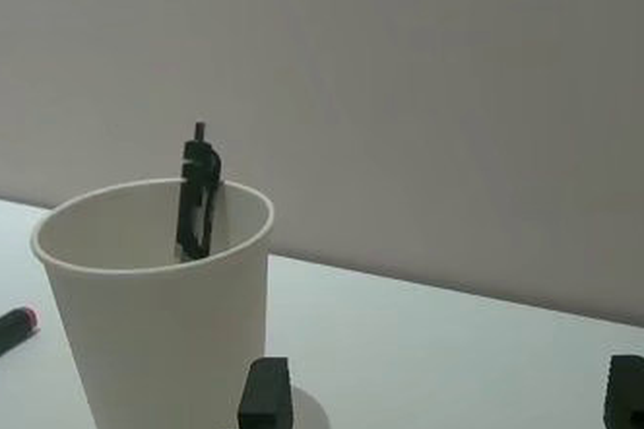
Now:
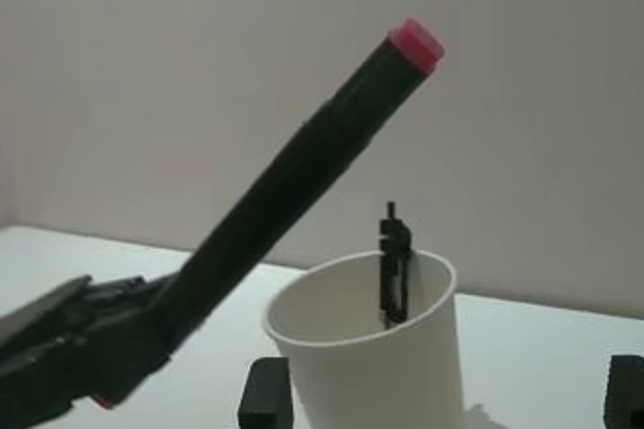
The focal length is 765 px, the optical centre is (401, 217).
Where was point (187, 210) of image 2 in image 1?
out of view
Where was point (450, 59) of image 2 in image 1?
out of view
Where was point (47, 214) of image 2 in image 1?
out of view
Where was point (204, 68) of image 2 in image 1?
out of view
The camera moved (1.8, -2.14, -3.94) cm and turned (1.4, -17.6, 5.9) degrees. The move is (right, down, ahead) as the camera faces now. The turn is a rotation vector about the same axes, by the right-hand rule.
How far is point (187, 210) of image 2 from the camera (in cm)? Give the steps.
Match in image 1: out of view, so can't triangulate
Depth by eye ≈ 75.6 cm
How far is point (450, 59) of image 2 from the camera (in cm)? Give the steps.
Match in image 1: out of view, so can't triangulate
Depth by eye ≈ 49.7 cm
